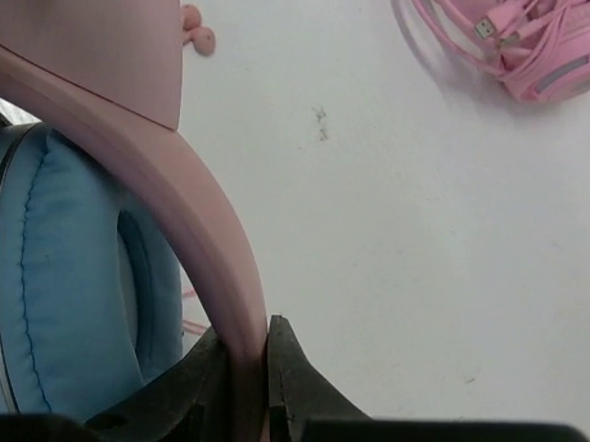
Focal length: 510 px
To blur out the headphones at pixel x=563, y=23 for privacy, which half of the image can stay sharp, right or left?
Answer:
Left.
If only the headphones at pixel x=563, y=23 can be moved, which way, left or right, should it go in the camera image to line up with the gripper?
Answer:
Left.
